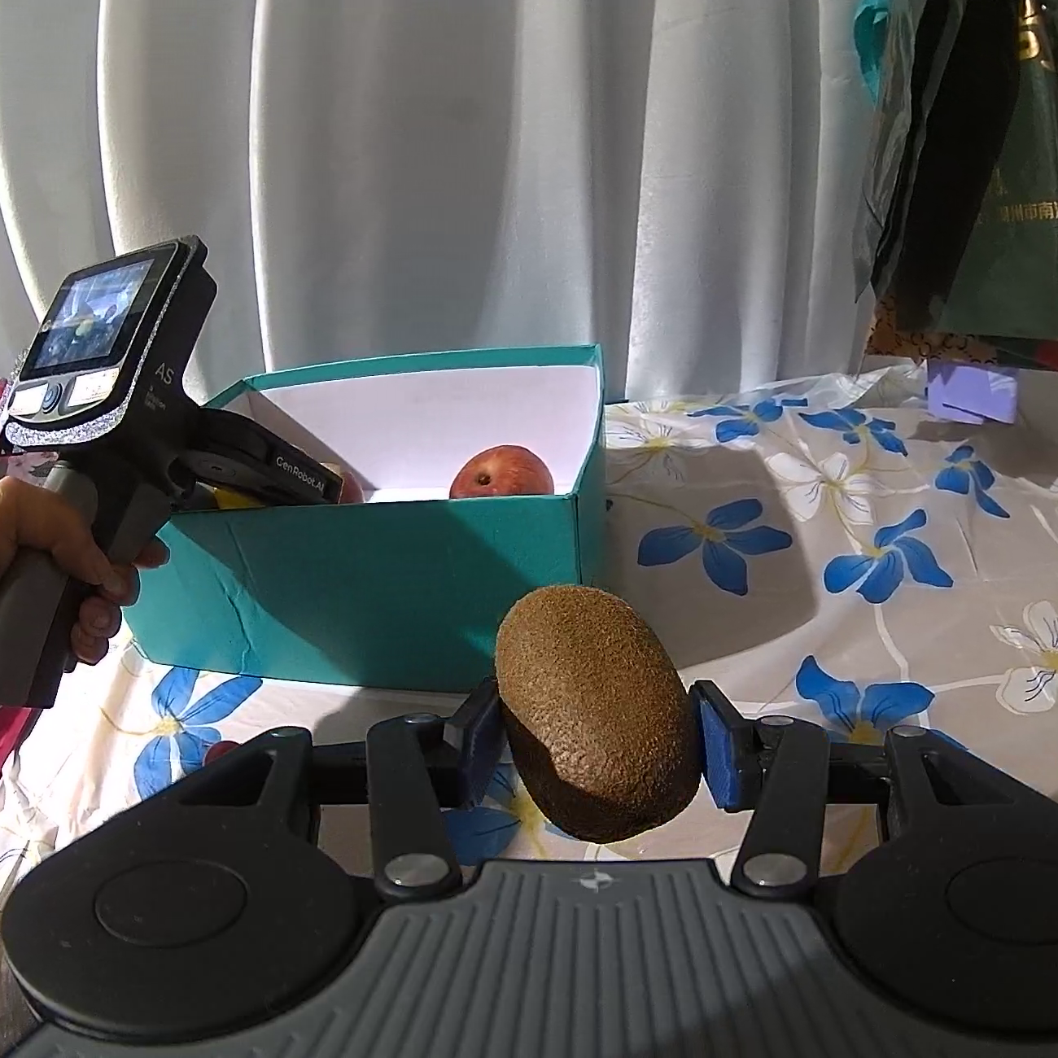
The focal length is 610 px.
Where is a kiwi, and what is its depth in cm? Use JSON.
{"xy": [598, 714], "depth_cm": 11.4}
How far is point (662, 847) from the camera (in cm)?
21.9
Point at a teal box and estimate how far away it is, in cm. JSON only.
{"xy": [395, 589], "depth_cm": 25.2}
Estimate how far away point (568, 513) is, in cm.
22.8
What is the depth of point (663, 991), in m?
0.041
